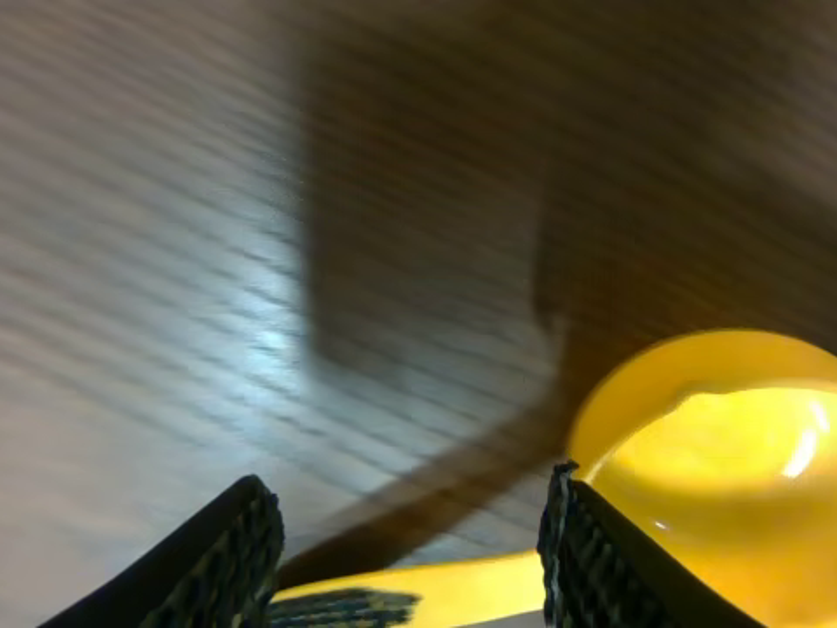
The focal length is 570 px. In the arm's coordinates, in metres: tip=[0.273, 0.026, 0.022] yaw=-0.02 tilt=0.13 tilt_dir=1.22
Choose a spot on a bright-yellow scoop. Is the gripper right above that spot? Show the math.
Bright-yellow scoop: pixel (769, 468)
Where the gripper would land: (405, 414)
Offset right in the picture ≈ 0.076 m
Offset up in the picture ≈ -0.005 m
Picture right, in the arm's axes = (cos(yaw), sin(yaw)) = (cos(-0.02), sin(-0.02)) = (1.000, -0.020)
Picture up, in the arm's axes = (-sin(yaw), cos(yaw)) = (0.020, 1.000)
Move = offset right × picture right + offset up × picture up = 0.076 × (1.000, -0.020) + (-0.005) × (0.020, 1.000) = (0.076, -0.007) m
Goal = tip + move = (0.273, 0.026) + (0.076, -0.007) = (0.349, 0.019) m
Distance to move = √(0.076² + (-0.007)²) = 0.076 m
Lined up (within 0.02 m)? 0.076 ≥ 0.02, so no
